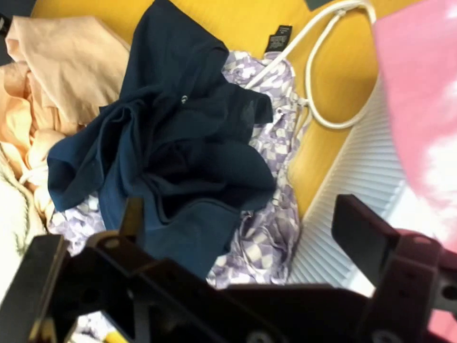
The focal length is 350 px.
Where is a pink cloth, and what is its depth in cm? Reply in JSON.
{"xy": [63, 77], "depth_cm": 38.2}
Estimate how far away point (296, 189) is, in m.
0.400
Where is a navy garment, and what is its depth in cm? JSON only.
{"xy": [162, 151], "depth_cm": 31.5}
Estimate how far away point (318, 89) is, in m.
0.391
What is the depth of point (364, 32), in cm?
38.1
